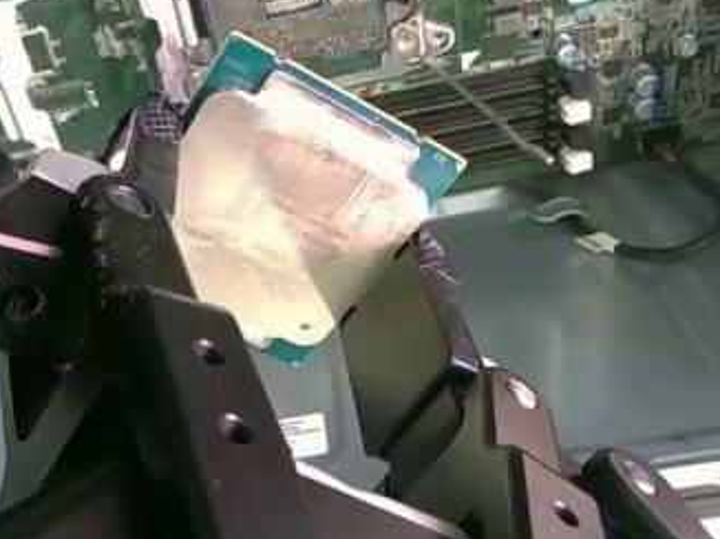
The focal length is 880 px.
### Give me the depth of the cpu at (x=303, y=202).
Around 14.0 cm

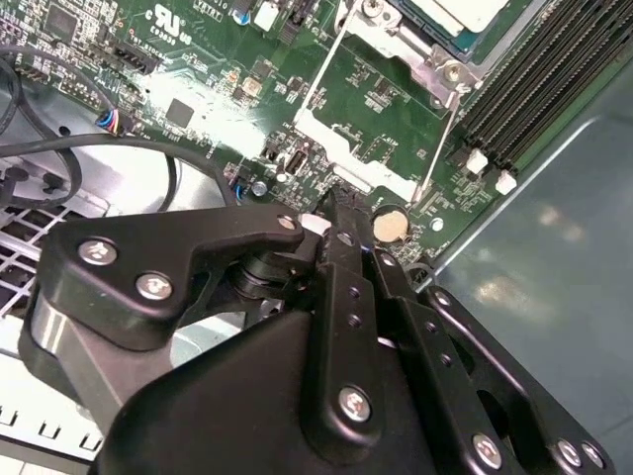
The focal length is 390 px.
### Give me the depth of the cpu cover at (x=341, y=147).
Around 15.0 cm

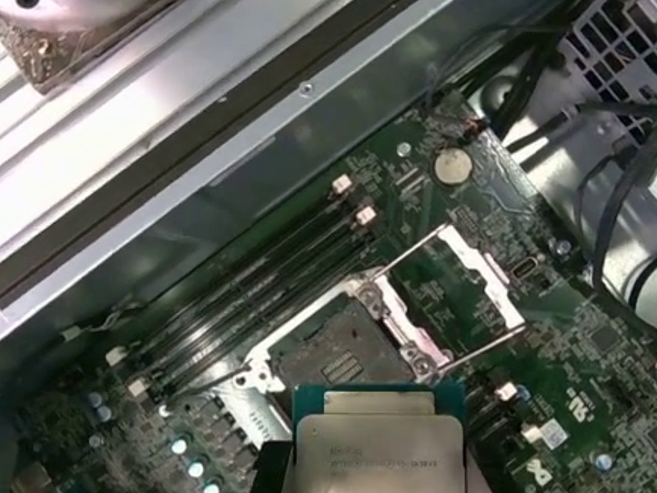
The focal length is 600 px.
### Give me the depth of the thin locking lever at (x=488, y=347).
Around 31.8 cm

